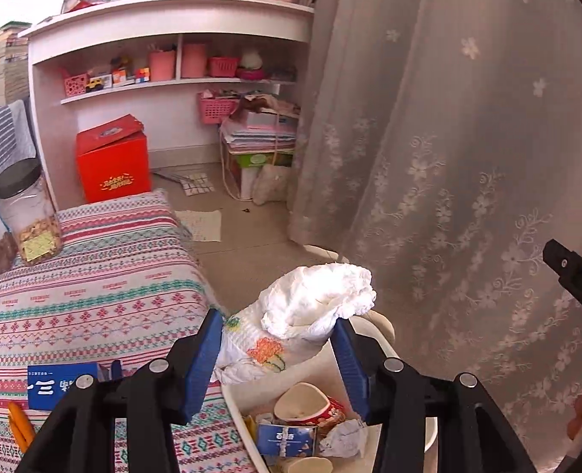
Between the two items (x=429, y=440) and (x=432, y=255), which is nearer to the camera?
(x=429, y=440)

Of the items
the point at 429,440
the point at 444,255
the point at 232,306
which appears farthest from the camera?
the point at 232,306

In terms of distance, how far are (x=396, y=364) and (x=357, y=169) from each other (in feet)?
2.060

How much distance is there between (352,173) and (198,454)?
0.659 meters

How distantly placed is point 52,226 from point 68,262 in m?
0.080

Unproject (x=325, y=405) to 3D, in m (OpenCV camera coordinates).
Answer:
(0.059, 0.265, 0.351)

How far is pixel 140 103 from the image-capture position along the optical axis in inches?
36.04

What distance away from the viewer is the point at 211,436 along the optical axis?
0.199m

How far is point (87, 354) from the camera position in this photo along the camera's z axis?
0.228m

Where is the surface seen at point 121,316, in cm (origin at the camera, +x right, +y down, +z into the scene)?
(-22.2, 10.3, 28.1)

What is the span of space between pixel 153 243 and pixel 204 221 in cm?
50.5

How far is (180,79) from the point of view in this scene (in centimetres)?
79.7

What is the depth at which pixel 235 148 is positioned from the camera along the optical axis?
834 millimetres

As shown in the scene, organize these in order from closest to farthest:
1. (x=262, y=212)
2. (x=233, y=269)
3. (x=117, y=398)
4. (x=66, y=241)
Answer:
1. (x=117, y=398)
2. (x=66, y=241)
3. (x=233, y=269)
4. (x=262, y=212)

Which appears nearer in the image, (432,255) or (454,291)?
(454,291)

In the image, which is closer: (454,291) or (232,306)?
(454,291)

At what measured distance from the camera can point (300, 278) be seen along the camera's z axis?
0.114m

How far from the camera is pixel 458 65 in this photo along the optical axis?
0.289 meters

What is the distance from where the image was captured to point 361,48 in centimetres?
47.4

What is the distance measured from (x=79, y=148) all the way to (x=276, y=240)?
773 mm

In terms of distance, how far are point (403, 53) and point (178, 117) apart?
995mm

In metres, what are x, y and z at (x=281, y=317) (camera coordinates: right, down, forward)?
(-0.004, 0.035, 0.110)

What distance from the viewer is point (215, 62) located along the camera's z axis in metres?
0.833
